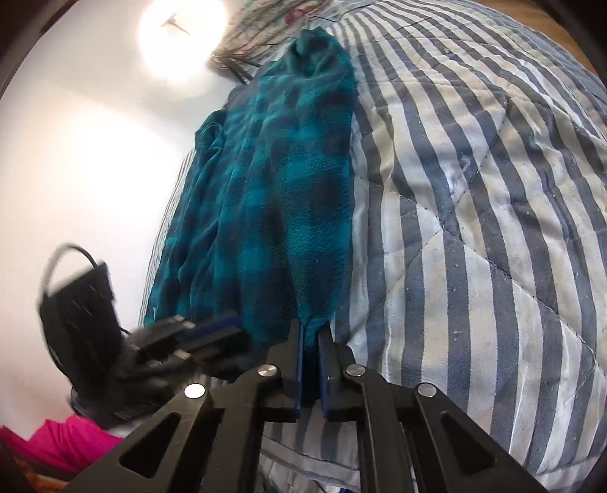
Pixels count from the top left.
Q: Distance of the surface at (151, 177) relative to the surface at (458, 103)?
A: 0.860 m
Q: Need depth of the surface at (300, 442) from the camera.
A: 0.105 m
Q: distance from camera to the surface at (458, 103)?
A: 0.102 m
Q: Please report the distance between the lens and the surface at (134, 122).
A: 0.585 m
